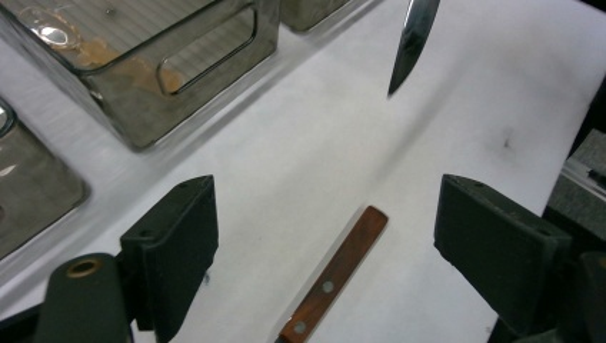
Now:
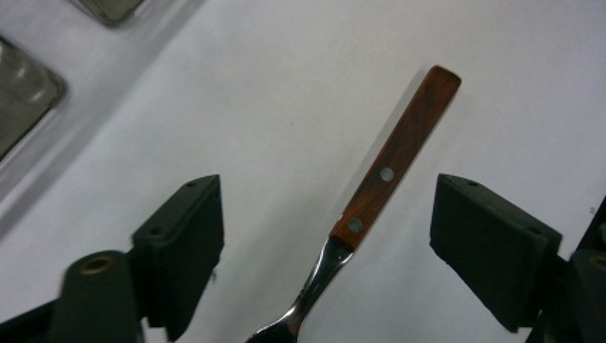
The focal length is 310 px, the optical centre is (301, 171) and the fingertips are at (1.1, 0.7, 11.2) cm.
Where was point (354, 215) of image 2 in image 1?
[299, 319]
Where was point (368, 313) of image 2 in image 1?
out of view
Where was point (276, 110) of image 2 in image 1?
[249, 227]
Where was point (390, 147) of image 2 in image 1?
[333, 264]
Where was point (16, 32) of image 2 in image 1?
[63, 147]
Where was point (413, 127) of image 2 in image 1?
[351, 251]
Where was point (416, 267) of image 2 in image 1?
out of view
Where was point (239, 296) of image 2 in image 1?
out of view
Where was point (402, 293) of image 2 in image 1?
out of view
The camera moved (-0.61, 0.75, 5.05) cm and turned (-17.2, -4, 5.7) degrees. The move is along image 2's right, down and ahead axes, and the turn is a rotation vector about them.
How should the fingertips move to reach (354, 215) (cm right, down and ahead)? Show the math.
Same point in image 1: (299, 319)
Lens distortion: small
With the camera's turn undone = (299, 319) rotated by (17.2, 4, -5.7) degrees = (329, 215)
Shift in x = 329 - 354 = -25 px
Pixels from centre = 329 - 301 = 28 px
Depth = (focal length · move right - pixels from centre · move ahead) / shift = (310 · (-0.61) - 28 · 5.05) / (-25) = (-189.1 - 141.4) / (-25) = -330.5 / (-25) = 13.2 cm
Right of the camera = (x - centre x) · depth / focal length = (354 - 301) · 13.2 / 310 = 2.3 cm
Down from the camera = (y - centre y) · depth / focal length = (215 - 171) · 13.2 / 310 = 1.9 cm
From the fingertips = (right, down, depth) - fingertips = (2.3, 1.9, 13.2) - (1.1, 0.7, 11.2) = (1.2, 1.2, 2.0) cm
Between the fingers? maybe
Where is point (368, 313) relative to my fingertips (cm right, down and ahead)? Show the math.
Same point in image 1: out of view, so can't triangulate
Depth ≈ 13.7 cm
Right of the camera = (x - centre x) · depth / focal length = (368 - 301) · 13.7 / 310 = 3.0 cm
Down from the camera = (y - centre y) · depth / focal length = (313 - 171) · 13.7 / 310 = 6.3 cm
From the fingertips = (right, down, depth) - fingertips = (3.0, 6.3, 13.7) - (1.1, 0.7, 11.2) = (1.9, 5.6, 2.5) cm
Between the fingers? no
